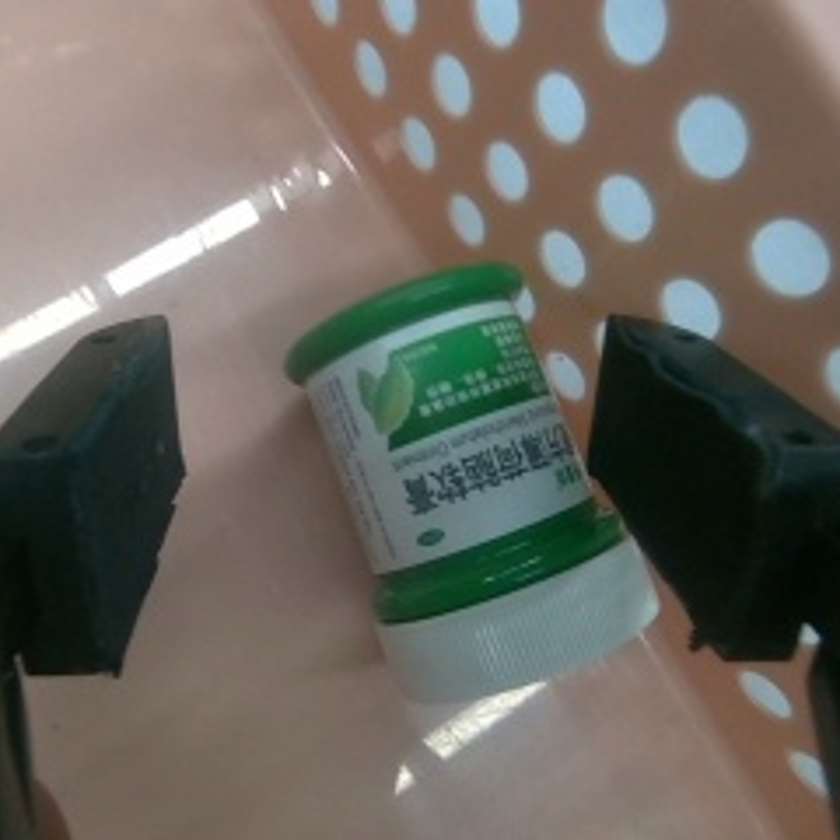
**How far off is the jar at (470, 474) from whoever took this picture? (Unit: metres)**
In camera coordinates, the jar at (470, 474) has a depth of 0.102 metres.

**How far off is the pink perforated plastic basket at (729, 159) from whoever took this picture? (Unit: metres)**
In camera coordinates, the pink perforated plastic basket at (729, 159) has a depth of 0.081 metres.

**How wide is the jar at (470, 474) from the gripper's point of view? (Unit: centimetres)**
Measured across, the jar at (470, 474) comes to 3.3 centimetres.

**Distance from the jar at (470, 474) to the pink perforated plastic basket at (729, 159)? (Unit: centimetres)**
Straight-line distance, the pink perforated plastic basket at (729, 159) to the jar at (470, 474): 4.8 centimetres.

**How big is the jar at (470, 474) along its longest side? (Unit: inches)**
Judging from the image, the jar at (470, 474) is about 2.2 inches long.

